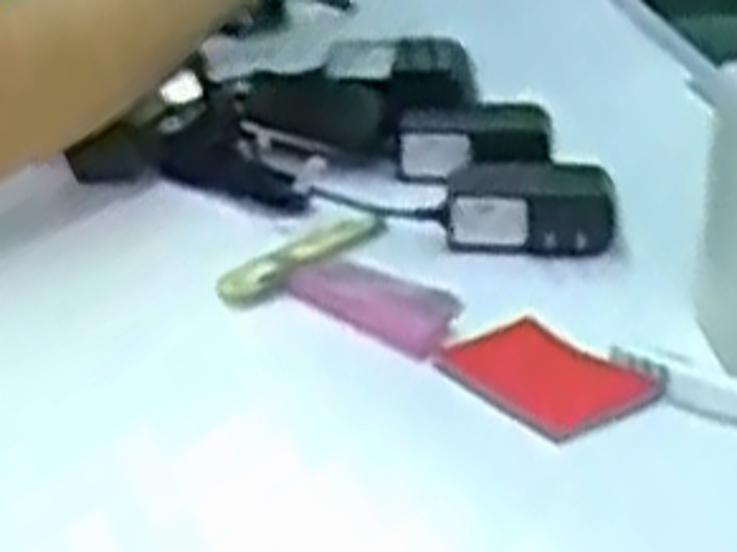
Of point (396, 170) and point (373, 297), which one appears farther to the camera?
point (396, 170)

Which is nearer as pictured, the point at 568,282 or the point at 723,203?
the point at 723,203

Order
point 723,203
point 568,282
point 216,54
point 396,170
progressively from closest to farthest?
point 723,203
point 568,282
point 396,170
point 216,54

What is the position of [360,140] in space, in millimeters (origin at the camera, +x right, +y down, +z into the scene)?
(-4, -69, 896)

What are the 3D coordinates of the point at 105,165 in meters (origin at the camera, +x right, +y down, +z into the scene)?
(-0.125, -0.052, 0.824)

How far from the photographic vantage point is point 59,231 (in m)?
0.763

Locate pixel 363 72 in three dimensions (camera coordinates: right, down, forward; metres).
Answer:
(-0.003, -0.102, 0.873)

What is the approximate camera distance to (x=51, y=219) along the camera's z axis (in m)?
0.785

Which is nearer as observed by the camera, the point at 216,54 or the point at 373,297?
the point at 373,297

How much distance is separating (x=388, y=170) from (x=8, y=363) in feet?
0.660

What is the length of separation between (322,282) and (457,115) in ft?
0.447

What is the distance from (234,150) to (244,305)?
0.540ft

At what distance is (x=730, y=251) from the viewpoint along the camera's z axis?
2.153ft

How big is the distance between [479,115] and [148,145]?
6.20 inches

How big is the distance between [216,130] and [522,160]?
151mm

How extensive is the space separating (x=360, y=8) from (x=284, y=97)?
22.0 cm

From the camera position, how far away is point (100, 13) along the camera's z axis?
2.753ft

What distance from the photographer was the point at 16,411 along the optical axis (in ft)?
2.598

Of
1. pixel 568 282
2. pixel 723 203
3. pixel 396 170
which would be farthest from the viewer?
pixel 396 170

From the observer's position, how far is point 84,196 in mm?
820

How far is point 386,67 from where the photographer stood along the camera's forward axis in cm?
87.5

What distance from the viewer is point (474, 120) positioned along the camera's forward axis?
2.660 ft

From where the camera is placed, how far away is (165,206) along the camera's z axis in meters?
0.781
